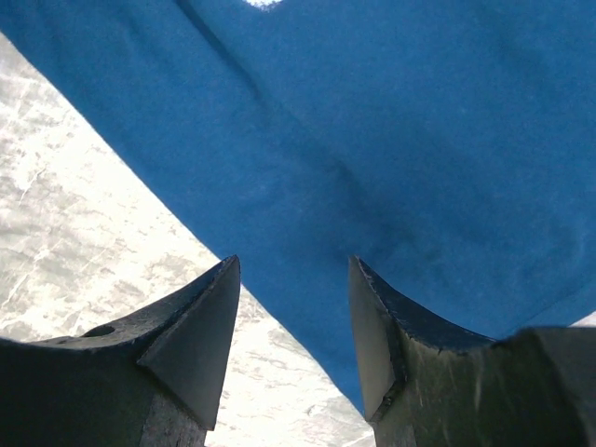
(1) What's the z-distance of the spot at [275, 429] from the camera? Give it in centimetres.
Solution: 27.2
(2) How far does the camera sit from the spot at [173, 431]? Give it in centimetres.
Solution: 8.0
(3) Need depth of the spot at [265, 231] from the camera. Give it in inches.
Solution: 8.3
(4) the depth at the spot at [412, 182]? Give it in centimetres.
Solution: 20.4
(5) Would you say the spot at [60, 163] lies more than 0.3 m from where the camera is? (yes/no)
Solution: No.
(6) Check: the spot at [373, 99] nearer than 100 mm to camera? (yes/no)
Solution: No.
